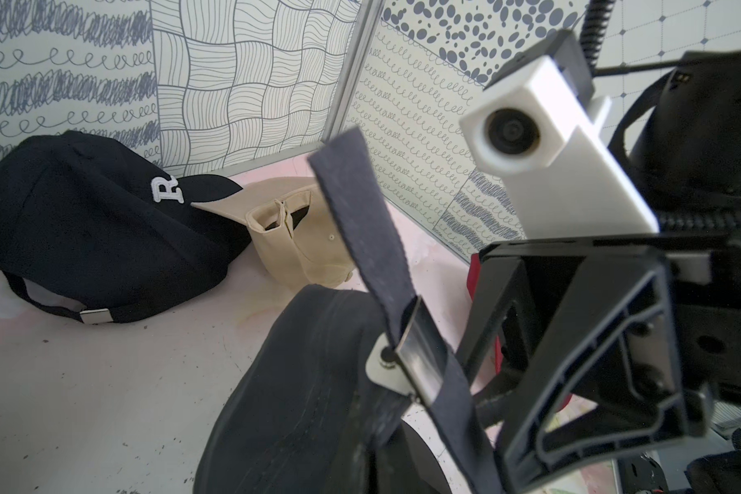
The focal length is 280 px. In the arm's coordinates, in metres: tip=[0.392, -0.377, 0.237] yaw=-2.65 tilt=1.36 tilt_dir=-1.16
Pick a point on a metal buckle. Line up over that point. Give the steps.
Metal buckle: pixel (418, 346)
Spot straight below the gripper: (372, 397)
Gap right in the image: about -0.002 m
Gap up in the image: about -0.004 m
Image right, in the arm's axes = (cos(yaw), sin(yaw)) = (cos(-2.65), sin(-2.65)) = (-0.882, -0.472)
Image up, in the arm's axes = (-sin(yaw), cos(yaw)) = (0.472, -0.882)
Move = gap right * image right + gap up * image up = -0.002 * (-0.882, -0.472) + (-0.004) * (0.472, -0.882) = (0.000, 0.004) m
Goal = tip + move = (0.392, -0.377) + (0.000, 0.004) = (0.392, -0.373) m
Distance to move = sqrt(0.000^2 + 0.004^2) = 0.004 m
Lined up already (within 0.02 m)? 0.004 < 0.02, so yes
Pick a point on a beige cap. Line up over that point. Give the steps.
Beige cap: pixel (291, 231)
Spot straight below the gripper: (372, 397)
Gap right in the image: about -0.049 m
Gap up in the image: about 0.174 m
Image right, in the arm's axes = (cos(yaw), sin(yaw)) = (cos(-2.65), sin(-2.65)) = (-0.882, -0.472)
Image up, in the arm's axes = (-sin(yaw), cos(yaw)) = (0.472, -0.882)
Move = gap right * image right + gap up * image up = -0.049 * (-0.882, -0.472) + 0.174 * (0.472, -0.882) = (0.125, -0.130) m
Goal = tip + move = (0.392, -0.377) + (0.125, -0.130) = (0.517, -0.507) m
Distance to move = sqrt(0.125^2 + (-0.130)^2) = 0.180 m
Lined up already (within 0.02 m)? 0.180 >= 0.02, so no
